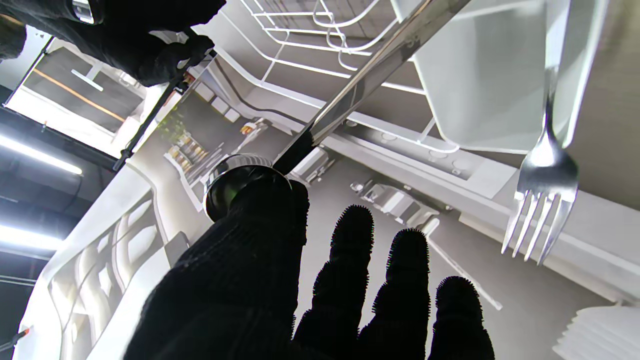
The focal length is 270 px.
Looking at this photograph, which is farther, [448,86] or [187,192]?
[187,192]

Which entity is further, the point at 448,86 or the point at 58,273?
the point at 58,273

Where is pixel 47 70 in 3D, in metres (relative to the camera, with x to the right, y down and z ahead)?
(-2.350, -1.069, 2.378)

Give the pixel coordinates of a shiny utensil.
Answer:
(370, 79)

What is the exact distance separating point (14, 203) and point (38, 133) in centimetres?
89.0

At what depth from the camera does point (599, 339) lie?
0.234m

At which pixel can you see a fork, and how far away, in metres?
(542, 175), 0.127 metres

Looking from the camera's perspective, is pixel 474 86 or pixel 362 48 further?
pixel 362 48

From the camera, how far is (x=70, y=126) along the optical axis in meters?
2.663

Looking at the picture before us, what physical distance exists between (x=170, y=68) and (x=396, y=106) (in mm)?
315

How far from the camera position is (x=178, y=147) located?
0.916m

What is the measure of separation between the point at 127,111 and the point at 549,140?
3387 millimetres

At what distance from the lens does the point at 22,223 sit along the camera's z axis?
2.904 meters

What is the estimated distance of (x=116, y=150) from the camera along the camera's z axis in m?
2.916

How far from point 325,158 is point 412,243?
41.2 centimetres

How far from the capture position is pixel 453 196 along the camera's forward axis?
37.3 cm

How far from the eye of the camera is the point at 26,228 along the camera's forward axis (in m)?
2.896

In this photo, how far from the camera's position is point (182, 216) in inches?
25.10

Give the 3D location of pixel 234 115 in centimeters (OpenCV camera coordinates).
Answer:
(-24.6, -23.6, 86.1)
